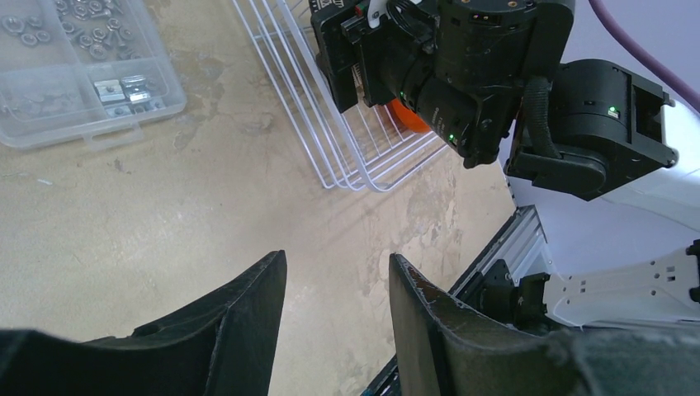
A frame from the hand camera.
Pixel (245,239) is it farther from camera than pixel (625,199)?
Yes
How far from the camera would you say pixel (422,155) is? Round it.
59 centimetres
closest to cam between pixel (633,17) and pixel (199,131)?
Pixel (199,131)
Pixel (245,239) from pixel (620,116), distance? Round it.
34 centimetres
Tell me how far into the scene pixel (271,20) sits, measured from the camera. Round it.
45 centimetres
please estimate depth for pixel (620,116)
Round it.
22 centimetres
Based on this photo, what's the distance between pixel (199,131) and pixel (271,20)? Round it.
18 centimetres
